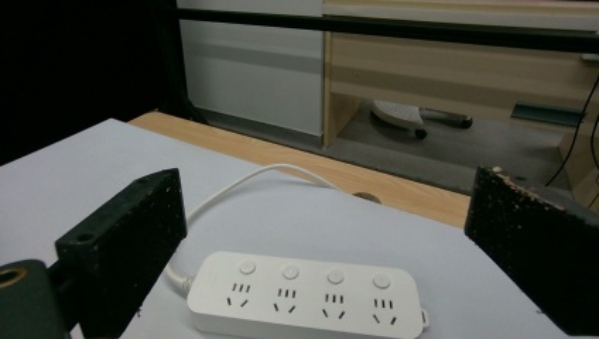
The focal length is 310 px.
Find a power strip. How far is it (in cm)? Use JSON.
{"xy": [260, 297], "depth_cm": 27.2}
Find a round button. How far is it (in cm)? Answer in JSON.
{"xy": [335, 274], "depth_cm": 28.7}
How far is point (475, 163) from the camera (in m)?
1.62
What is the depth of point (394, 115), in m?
1.87
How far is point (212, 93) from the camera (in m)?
1.86
